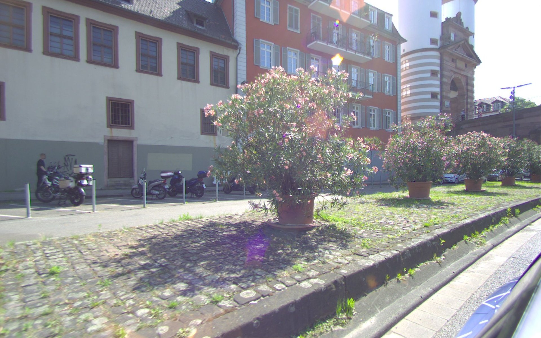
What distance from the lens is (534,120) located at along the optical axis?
87.5 ft

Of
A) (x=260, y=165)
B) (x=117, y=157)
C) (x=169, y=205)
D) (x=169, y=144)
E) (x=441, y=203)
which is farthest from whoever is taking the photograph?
(x=169, y=144)

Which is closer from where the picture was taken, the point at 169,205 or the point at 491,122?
the point at 169,205

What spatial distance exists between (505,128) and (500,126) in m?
0.51

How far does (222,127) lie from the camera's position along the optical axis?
13.7 ft

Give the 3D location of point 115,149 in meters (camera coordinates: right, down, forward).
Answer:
(-8.67, -0.89, 16.01)

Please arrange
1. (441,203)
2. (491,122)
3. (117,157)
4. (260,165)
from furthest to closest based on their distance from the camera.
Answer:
(491,122)
(117,157)
(441,203)
(260,165)

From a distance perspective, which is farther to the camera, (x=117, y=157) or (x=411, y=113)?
(x=411, y=113)

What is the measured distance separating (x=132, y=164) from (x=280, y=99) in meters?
14.6

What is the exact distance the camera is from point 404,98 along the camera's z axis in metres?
34.2

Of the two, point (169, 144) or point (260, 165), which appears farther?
point (169, 144)

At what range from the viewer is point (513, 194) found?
37.5ft

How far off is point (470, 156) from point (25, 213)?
58.1 feet

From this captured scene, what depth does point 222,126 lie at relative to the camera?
419 cm

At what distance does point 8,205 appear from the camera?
423 inches

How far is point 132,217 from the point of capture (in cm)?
854

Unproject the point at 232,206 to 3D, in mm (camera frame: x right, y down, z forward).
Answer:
(-1446, 1600, 11564)

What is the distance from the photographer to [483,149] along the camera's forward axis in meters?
12.9

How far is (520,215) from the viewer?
799 centimetres

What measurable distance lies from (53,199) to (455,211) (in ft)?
45.1

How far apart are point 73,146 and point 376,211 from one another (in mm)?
15114

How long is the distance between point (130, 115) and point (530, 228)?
17.9 meters

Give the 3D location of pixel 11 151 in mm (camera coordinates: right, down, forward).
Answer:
(-12011, -657, 13140)
